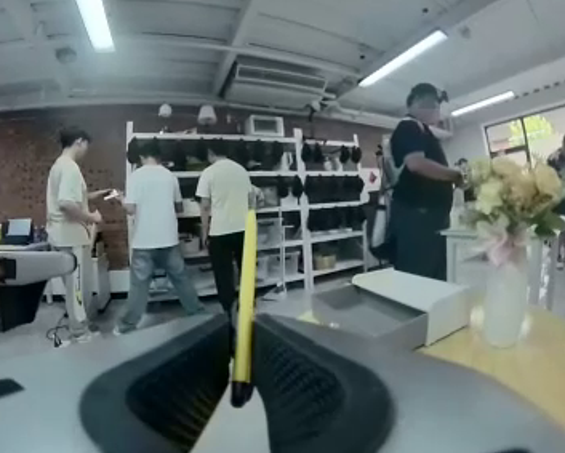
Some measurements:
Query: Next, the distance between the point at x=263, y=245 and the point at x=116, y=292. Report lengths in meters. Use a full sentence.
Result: Taking depth into account, the point at x=263, y=245 and the point at x=116, y=292 are 2.00 meters apart.
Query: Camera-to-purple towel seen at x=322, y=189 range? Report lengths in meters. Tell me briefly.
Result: The camera can't see the purple towel from here.
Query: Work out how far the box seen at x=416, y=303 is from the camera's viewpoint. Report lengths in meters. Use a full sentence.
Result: The z-distance from the camera to the box seen at x=416, y=303 is 0.46 meters.
